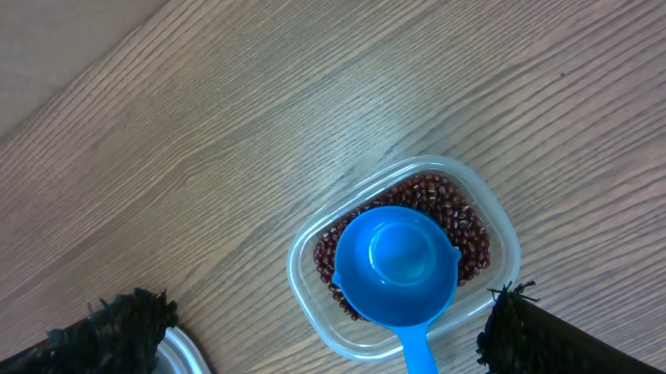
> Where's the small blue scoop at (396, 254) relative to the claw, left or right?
Right
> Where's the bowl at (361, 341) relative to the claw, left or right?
Right
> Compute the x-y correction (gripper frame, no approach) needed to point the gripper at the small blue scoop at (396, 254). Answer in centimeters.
5.3 cm to the right, 9.2 cm down
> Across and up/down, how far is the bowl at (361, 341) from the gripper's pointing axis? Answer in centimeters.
2.4 cm to the right, 14.6 cm down
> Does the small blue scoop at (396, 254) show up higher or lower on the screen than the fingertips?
Higher
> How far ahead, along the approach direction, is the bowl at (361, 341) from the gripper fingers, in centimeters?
Roughly 11.4 cm
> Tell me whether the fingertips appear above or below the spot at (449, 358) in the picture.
Above
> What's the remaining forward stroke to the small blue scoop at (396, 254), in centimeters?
Roughly 15.3 cm
